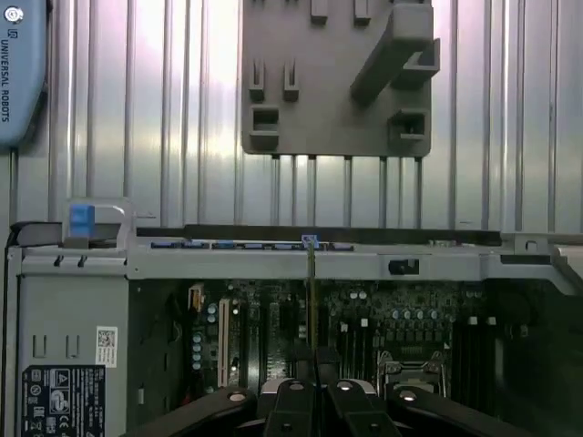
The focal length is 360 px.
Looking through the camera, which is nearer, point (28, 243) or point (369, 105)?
point (28, 243)

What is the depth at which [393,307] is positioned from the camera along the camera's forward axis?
1.248 feet

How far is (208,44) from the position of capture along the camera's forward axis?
390 mm

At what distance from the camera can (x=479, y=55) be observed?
0.406 metres

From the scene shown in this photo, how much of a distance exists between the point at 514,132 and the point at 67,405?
1.596 feet

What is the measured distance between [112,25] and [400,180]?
1.165 feet

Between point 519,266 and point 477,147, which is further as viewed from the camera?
point 477,147

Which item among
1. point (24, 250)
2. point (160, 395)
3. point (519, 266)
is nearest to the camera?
point (24, 250)

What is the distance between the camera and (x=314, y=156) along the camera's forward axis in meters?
0.395

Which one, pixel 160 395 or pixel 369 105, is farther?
pixel 369 105

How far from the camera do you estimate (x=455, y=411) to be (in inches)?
3.95

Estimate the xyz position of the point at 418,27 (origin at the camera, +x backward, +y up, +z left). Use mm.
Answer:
(-253, 139, -91)

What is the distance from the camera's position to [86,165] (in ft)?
1.252

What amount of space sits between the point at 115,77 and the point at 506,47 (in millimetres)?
438

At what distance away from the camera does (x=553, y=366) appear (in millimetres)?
306

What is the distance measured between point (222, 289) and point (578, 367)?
1.024 feet

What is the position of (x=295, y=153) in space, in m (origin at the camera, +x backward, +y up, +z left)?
(-0.389, 0.076, -0.006)

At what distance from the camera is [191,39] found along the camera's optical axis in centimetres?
38.9

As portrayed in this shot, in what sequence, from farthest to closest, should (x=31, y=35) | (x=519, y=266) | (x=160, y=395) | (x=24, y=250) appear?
1. (x=31, y=35)
2. (x=160, y=395)
3. (x=519, y=266)
4. (x=24, y=250)

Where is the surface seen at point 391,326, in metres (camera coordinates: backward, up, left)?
(-0.380, -0.108, -0.107)

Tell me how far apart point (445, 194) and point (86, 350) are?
36.8cm

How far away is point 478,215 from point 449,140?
0.090m

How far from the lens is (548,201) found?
40.8 centimetres
